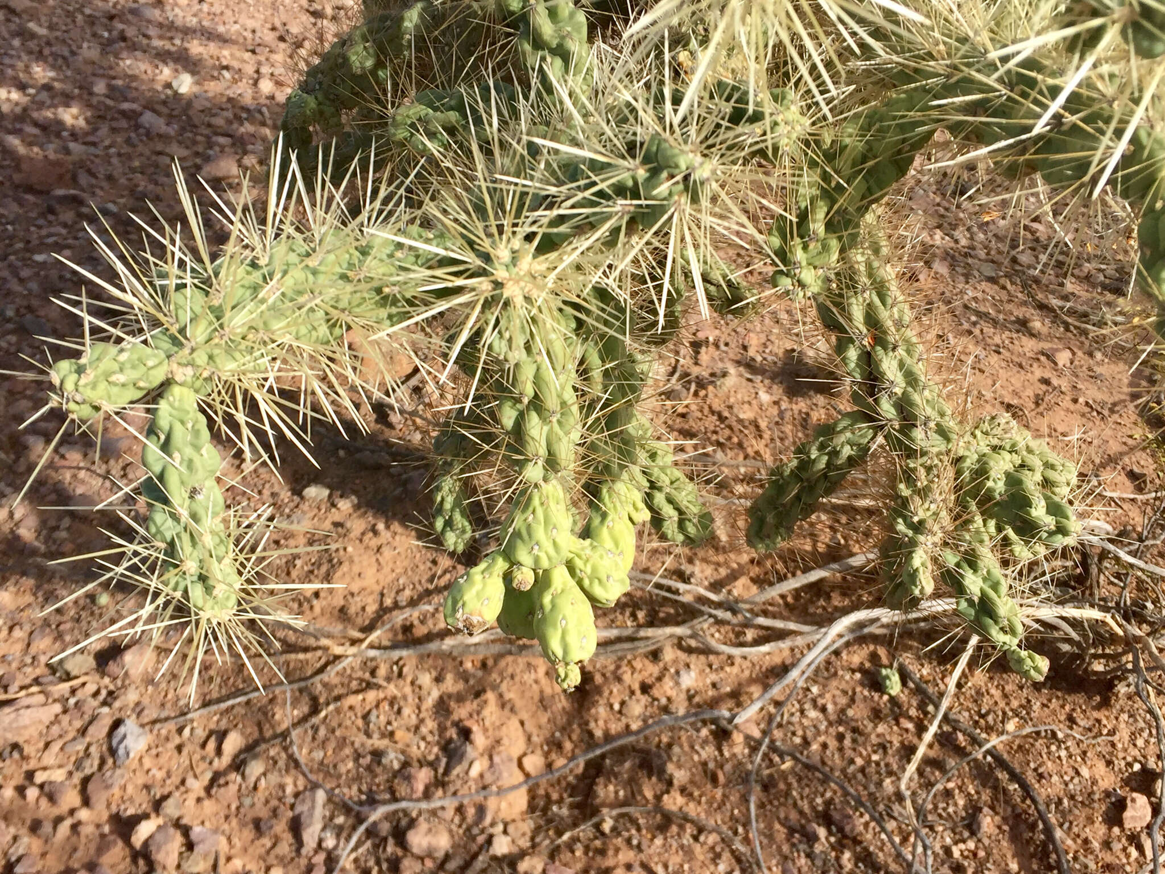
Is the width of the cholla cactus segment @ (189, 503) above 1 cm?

Yes

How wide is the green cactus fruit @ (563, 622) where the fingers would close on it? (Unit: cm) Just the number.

1.9

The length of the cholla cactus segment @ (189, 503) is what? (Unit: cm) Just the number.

6.9

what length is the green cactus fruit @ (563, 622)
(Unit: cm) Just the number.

3.8

